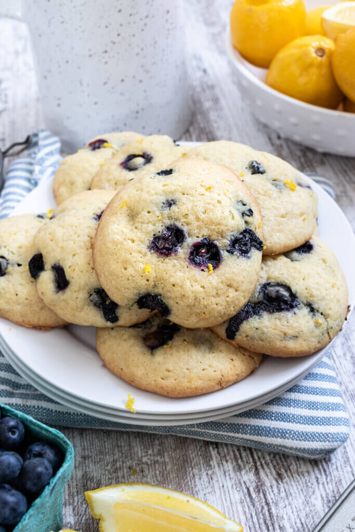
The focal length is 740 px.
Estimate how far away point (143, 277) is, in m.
0.352
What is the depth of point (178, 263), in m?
0.353
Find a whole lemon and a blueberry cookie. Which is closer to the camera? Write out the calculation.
Whole lemon: pixel (306, 71), depth ≈ 47.0 cm
Blueberry cookie: pixel (181, 244), depth ≈ 35.6 cm
Depths: 35.6 < 47.0
Closer: blueberry cookie
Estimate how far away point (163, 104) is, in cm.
53.7
